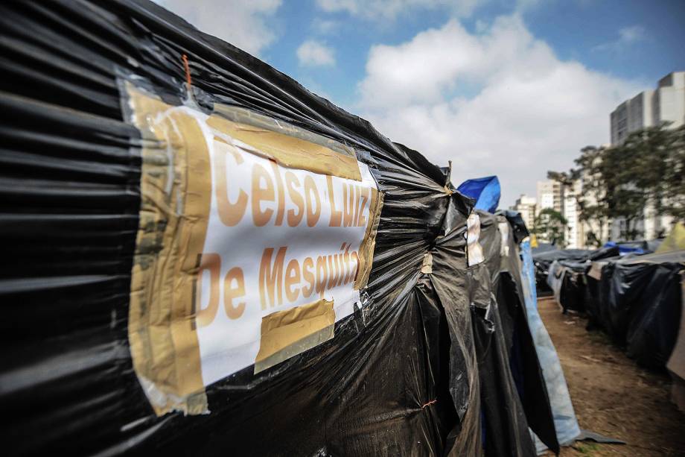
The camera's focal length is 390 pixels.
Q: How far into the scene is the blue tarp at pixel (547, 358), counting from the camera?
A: About 96.8 in
